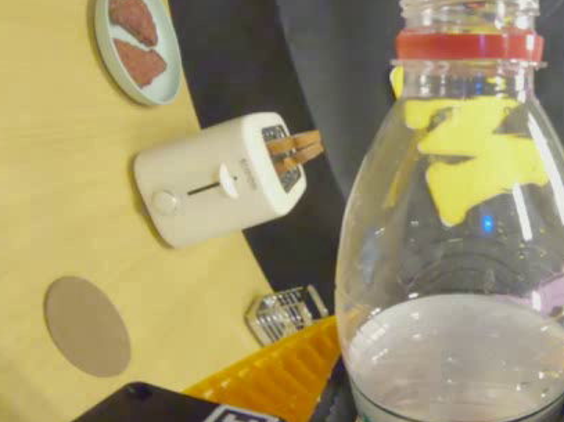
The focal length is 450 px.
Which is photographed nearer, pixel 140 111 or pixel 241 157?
pixel 241 157

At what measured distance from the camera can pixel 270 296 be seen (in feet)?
2.208

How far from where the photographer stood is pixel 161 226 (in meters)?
0.528

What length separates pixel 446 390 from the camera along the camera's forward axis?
0.296 ft

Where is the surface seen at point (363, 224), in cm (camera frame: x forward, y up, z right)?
(9.8, -0.3, 1.8)

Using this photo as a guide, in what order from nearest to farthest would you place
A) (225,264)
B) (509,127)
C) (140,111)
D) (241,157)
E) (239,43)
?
(509,127) → (241,157) → (140,111) → (225,264) → (239,43)

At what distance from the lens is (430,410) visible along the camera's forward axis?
0.093m

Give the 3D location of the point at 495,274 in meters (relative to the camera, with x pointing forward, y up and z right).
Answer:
(0.083, -0.016, 0.041)

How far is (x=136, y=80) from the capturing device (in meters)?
0.565

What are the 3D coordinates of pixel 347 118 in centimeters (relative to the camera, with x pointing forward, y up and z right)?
(80.5, 19.2, 11.5)

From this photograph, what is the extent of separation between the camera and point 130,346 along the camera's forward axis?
1.321 ft

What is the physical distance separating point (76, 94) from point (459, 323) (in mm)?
487

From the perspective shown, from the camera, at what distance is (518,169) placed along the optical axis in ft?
0.260

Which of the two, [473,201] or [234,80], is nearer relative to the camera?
[473,201]

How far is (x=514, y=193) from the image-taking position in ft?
0.261

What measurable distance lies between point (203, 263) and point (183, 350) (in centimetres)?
17.4

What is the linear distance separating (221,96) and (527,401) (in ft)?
2.613

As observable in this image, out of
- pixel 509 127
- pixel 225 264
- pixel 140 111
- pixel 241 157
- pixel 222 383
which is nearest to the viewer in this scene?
pixel 509 127

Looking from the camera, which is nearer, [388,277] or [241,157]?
[388,277]

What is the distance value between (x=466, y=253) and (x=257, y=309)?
1.957 feet

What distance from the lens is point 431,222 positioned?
0.086 meters

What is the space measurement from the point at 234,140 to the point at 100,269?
215 millimetres

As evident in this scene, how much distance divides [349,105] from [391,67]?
0.377ft
